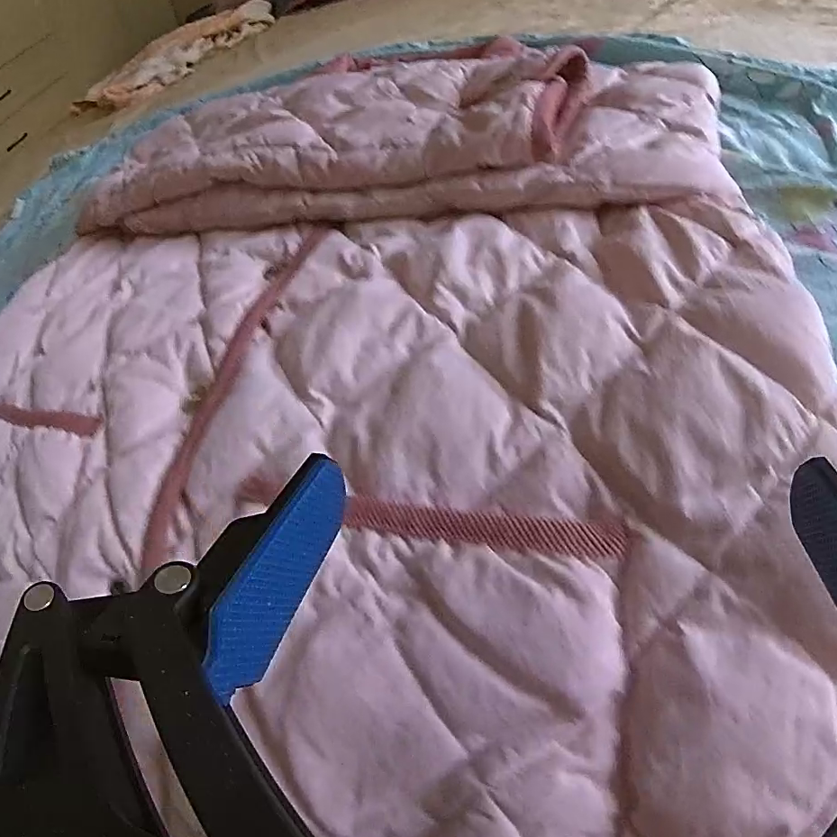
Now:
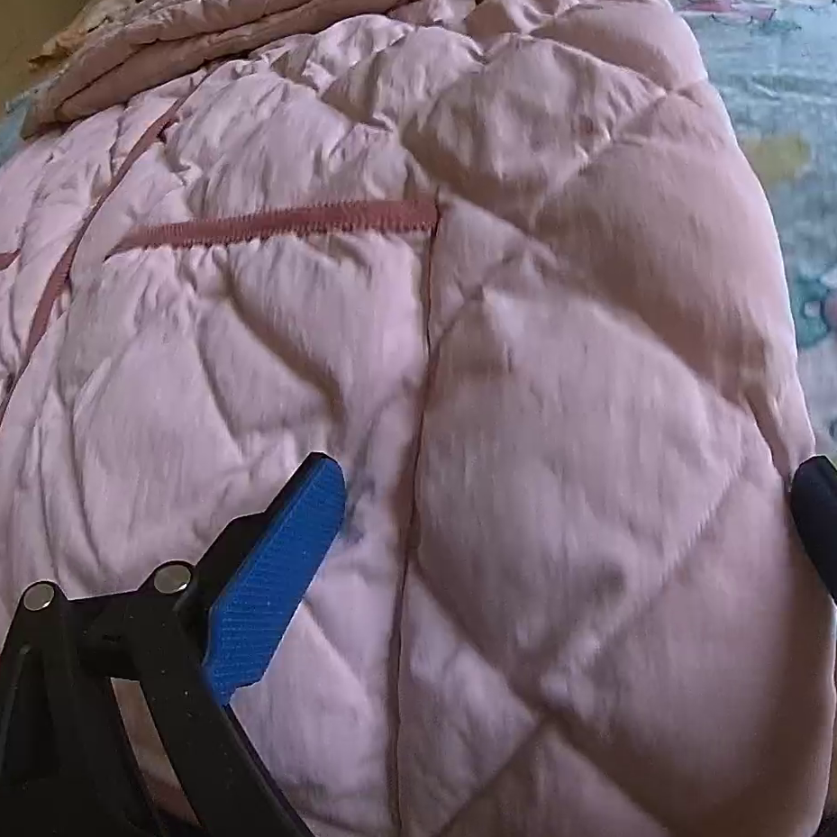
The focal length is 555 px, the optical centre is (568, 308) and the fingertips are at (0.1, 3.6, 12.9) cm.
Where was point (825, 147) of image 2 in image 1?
out of view
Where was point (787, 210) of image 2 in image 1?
out of view
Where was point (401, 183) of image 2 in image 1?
[585, 499]
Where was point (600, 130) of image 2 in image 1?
[768, 470]
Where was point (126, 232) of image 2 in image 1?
[257, 469]
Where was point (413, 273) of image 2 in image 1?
[613, 597]
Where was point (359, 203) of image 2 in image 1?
[553, 524]
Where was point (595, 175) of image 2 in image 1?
[768, 521]
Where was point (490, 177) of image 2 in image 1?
[678, 513]
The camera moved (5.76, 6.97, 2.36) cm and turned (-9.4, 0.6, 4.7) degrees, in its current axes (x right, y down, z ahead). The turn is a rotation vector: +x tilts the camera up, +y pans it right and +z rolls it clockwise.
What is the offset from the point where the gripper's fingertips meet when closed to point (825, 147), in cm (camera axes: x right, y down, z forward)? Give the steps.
Match in image 1: out of view, so can't triangulate
Depth by eye ~ 18.1 cm
Right of the camera ~ 9.4 cm
Down from the camera ~ -5.9 cm
From the fingertips = (right, down, depth) - fingertips = (9.4, -5.9, 18.1) - (0.1, 3.6, 12.9) = (9.3, -9.5, 5.2) cm
Is that point where the fingertips would close? no
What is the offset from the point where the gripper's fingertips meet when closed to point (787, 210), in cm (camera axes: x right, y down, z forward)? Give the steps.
Match in image 1: out of view, so can't triangulate
Depth by eye ~ 16.8 cm
Right of the camera ~ 7.1 cm
Down from the camera ~ -3.2 cm
From the fingertips = (right, down, depth) - fingertips = (7.1, -3.2, 16.8) - (0.1, 3.6, 12.9) = (7.0, -6.8, 3.9) cm
Is that point where the fingertips would close? no
